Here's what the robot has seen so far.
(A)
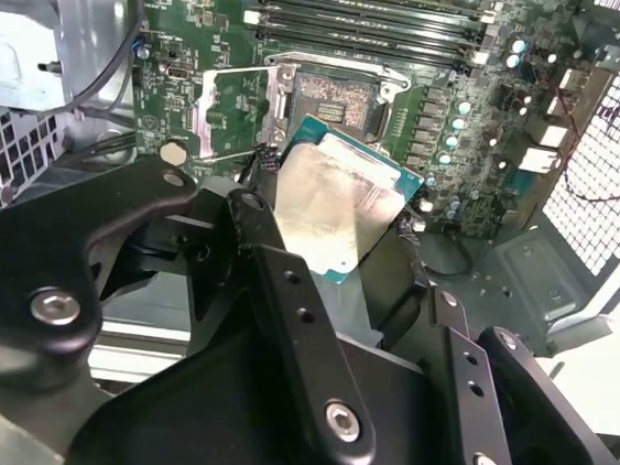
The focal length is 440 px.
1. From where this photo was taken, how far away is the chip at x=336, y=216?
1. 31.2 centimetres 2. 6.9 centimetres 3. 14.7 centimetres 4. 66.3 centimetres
3.
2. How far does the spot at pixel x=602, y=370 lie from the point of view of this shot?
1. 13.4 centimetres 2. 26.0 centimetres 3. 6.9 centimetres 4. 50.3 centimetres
2.
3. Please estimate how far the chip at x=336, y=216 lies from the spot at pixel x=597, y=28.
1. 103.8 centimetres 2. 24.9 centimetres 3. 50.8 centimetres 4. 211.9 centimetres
2.
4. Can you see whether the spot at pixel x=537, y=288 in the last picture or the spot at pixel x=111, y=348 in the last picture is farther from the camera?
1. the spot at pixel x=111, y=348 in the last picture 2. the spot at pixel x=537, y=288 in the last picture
2.
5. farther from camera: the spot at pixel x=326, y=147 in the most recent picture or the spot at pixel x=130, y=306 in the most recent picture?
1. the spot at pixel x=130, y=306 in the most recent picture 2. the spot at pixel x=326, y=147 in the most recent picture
1.
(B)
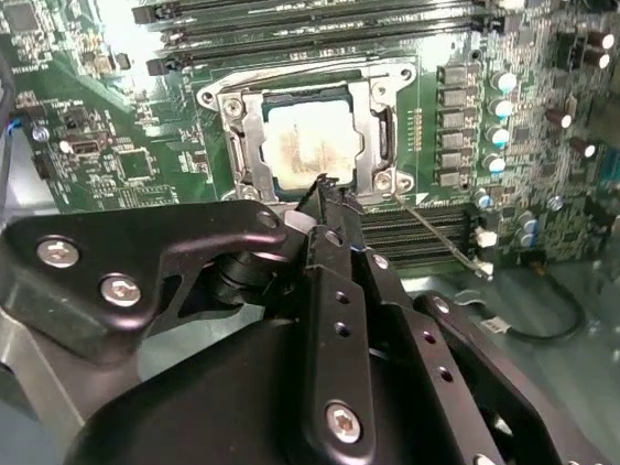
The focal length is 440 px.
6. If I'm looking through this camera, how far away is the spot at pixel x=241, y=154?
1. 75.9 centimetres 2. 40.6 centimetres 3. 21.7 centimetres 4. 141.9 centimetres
3.
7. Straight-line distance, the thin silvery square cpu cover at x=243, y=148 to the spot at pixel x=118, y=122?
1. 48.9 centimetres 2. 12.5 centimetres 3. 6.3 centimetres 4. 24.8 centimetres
3.
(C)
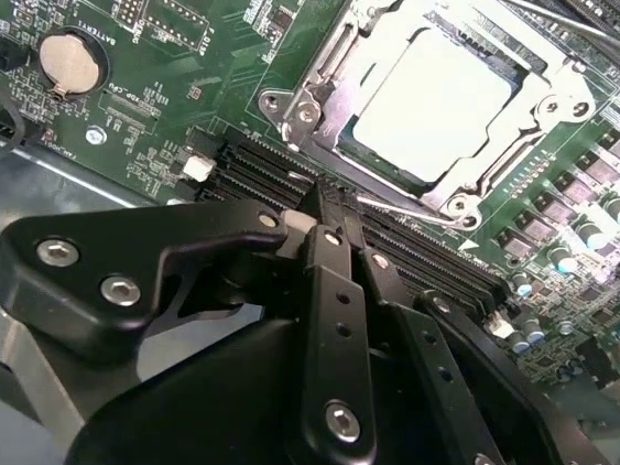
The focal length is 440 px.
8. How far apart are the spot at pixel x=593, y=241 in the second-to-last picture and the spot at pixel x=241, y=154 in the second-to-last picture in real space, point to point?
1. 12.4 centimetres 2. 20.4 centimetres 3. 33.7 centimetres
2.
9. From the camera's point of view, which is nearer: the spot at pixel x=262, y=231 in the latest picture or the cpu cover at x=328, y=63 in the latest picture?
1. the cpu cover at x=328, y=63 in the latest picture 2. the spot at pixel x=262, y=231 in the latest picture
2.
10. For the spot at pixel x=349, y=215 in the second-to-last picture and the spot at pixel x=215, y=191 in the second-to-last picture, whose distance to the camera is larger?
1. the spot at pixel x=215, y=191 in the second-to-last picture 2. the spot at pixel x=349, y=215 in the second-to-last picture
1.
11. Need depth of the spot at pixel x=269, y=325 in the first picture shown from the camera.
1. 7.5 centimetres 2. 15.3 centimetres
1.
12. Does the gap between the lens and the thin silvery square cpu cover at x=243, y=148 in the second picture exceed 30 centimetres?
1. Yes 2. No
2.
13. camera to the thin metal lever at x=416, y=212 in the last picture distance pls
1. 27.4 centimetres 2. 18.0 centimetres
2.
